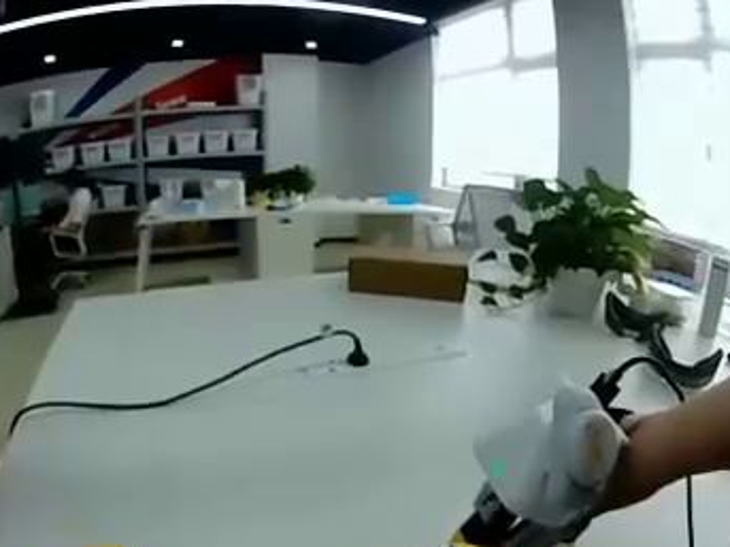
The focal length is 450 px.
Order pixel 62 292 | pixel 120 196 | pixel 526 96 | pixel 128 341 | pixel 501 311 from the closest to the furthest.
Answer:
pixel 128 341
pixel 501 311
pixel 526 96
pixel 62 292
pixel 120 196

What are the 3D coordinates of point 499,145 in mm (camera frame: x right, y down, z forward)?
(1229, -1186, 3887)

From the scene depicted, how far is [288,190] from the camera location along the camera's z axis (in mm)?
3437

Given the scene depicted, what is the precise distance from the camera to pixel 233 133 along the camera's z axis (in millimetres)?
5308

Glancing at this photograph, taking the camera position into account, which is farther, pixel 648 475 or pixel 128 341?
pixel 128 341

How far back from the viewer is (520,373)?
2.207ft

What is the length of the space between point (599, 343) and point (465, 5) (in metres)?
4.33

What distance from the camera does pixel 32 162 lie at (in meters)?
4.20

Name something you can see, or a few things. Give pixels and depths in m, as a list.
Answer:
- white table (213, 490): 0.398 m

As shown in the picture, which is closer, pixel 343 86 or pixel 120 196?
pixel 120 196

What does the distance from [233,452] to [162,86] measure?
5650mm

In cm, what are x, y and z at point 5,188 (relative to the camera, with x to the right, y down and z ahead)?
(-413.6, -121.9, 401.4)

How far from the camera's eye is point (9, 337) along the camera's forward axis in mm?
2896

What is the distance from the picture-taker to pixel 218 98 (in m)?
5.22

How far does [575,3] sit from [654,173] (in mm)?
1430

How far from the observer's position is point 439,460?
461 millimetres

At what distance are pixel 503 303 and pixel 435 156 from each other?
407.0 cm

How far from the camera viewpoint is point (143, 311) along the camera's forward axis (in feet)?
3.07
